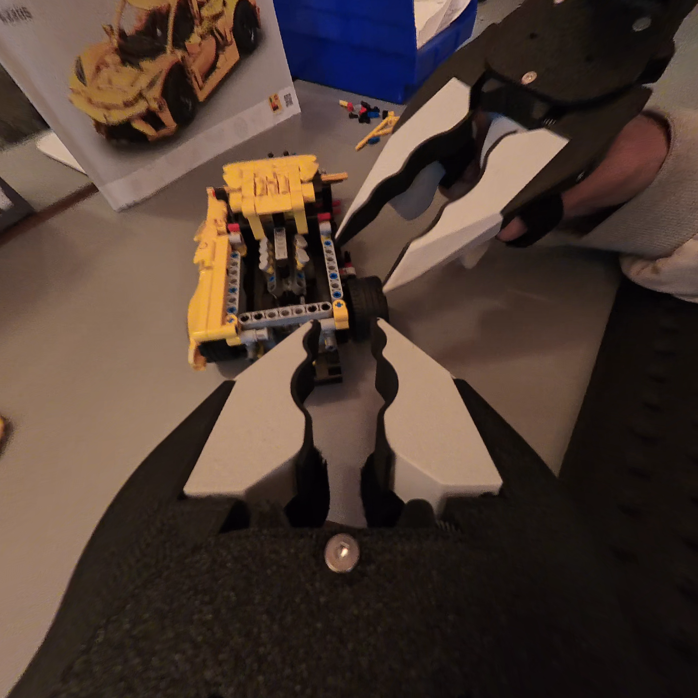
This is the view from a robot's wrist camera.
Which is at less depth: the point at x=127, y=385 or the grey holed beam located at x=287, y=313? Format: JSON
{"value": "grey holed beam located at x=287, y=313"}

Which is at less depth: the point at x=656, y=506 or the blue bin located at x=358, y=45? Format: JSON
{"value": "point at x=656, y=506"}

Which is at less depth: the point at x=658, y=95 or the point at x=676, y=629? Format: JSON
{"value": "point at x=676, y=629"}

